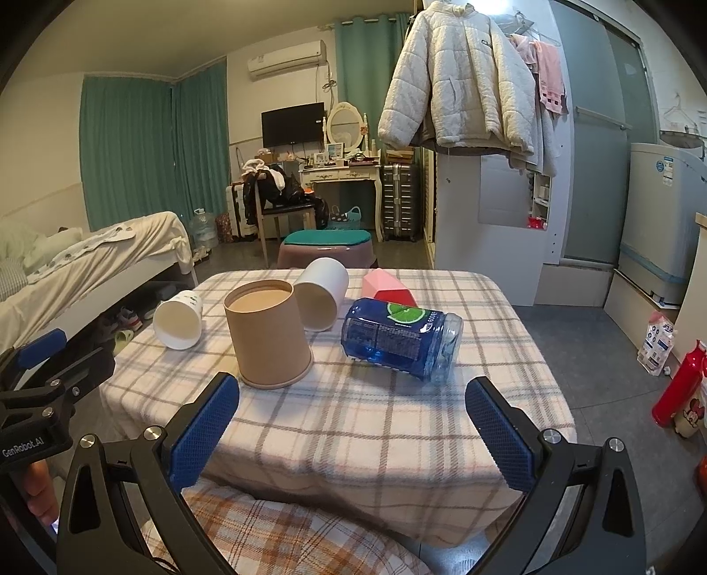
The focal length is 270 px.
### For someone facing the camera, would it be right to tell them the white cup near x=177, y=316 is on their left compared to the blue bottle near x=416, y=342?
no

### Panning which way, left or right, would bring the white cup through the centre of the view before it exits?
left

